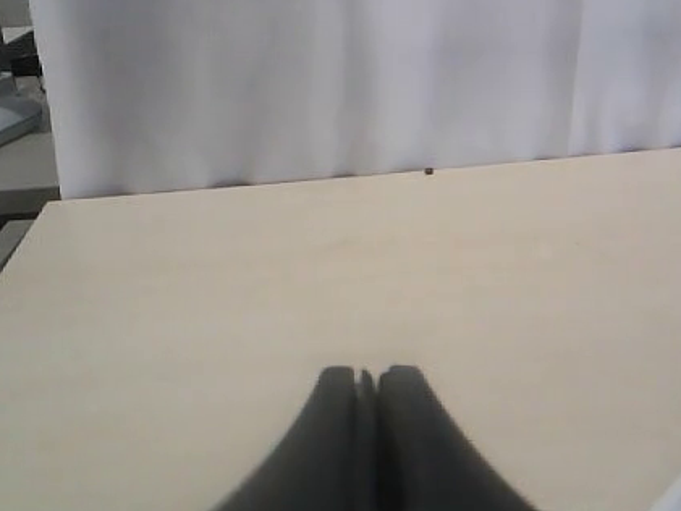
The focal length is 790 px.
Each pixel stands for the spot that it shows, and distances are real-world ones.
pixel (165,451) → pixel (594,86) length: 49.8 cm.
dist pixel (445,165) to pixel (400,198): 7.8 cm.
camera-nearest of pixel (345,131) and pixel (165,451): Pixel (165,451).
